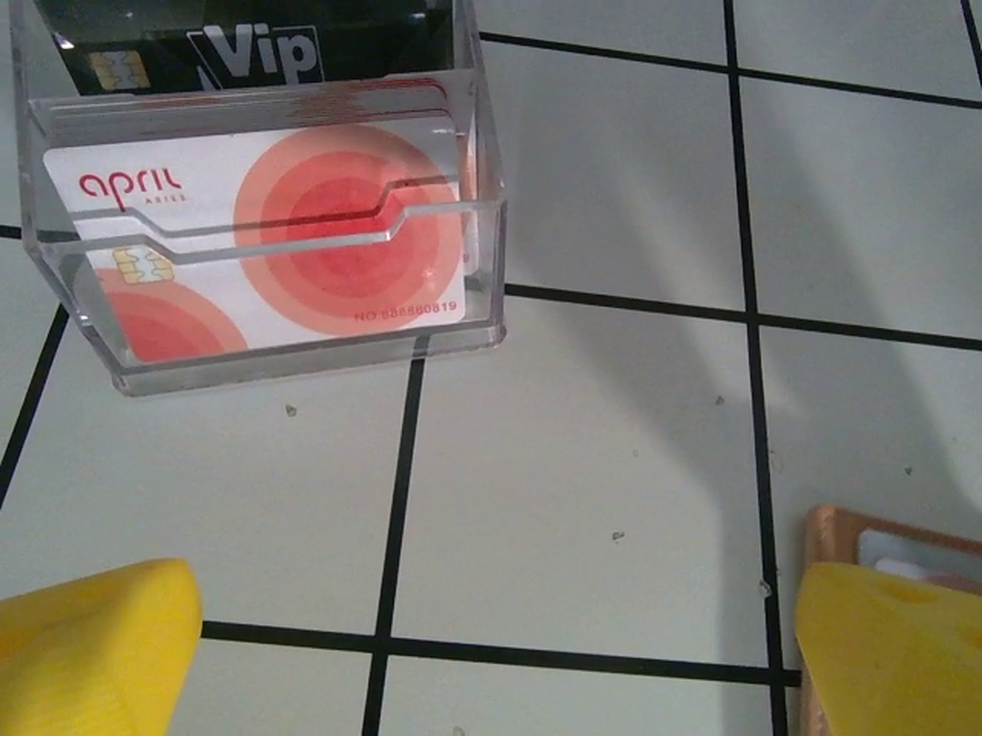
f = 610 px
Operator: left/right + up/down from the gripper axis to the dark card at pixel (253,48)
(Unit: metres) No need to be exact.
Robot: 0.06 to the left, then 0.08 up
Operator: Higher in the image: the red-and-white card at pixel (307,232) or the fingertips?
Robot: the red-and-white card at pixel (307,232)
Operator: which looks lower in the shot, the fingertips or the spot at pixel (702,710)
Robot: the spot at pixel (702,710)
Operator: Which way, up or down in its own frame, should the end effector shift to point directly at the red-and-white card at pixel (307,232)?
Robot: up
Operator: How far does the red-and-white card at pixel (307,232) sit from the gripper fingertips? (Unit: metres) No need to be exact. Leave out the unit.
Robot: 0.09
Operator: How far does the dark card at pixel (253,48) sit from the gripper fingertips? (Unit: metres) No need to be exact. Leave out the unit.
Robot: 0.14
